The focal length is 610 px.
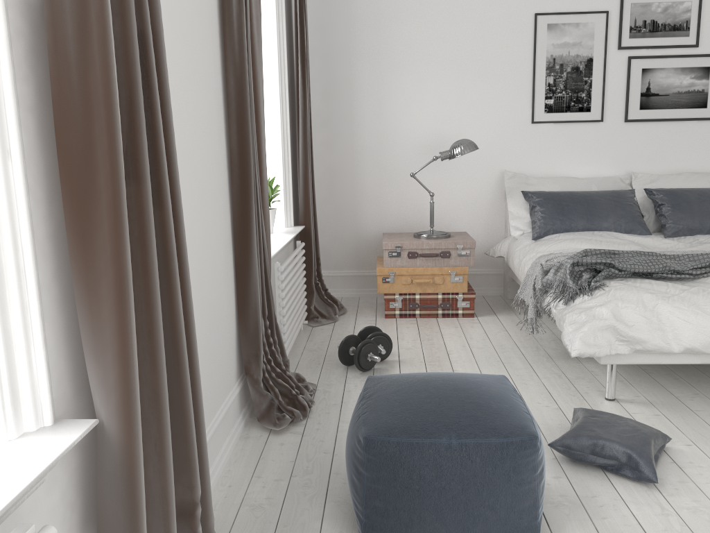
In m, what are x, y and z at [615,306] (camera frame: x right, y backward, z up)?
(1.16, -2.74, -0.18)

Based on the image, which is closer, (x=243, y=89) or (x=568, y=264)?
(x=243, y=89)

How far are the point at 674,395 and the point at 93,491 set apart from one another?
2630 mm

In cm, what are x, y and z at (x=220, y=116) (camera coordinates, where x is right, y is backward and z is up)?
(-53, -243, 59)

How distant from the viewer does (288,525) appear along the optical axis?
1976mm

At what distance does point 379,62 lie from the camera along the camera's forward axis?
476 centimetres

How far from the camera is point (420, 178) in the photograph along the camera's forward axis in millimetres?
4911

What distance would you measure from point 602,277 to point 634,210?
149cm

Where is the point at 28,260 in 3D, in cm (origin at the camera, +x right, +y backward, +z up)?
(-58, -110, 1)

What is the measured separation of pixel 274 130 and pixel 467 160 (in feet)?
5.36

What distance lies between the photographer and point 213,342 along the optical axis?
2.29 meters

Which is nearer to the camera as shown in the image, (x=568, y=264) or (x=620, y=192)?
(x=568, y=264)

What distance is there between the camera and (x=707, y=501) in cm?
206

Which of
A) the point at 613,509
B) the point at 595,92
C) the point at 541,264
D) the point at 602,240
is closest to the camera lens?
the point at 613,509

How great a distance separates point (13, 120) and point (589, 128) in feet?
14.8

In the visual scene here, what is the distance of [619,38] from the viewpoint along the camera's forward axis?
464 cm

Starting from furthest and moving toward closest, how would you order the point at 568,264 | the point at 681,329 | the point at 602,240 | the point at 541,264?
the point at 602,240, the point at 541,264, the point at 568,264, the point at 681,329

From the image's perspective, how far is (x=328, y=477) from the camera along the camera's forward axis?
2.27m

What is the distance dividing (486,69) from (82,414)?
4.20 m

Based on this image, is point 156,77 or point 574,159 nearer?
point 156,77

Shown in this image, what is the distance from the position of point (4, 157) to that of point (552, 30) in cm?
446

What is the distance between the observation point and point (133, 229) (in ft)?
4.07

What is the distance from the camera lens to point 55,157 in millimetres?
1210
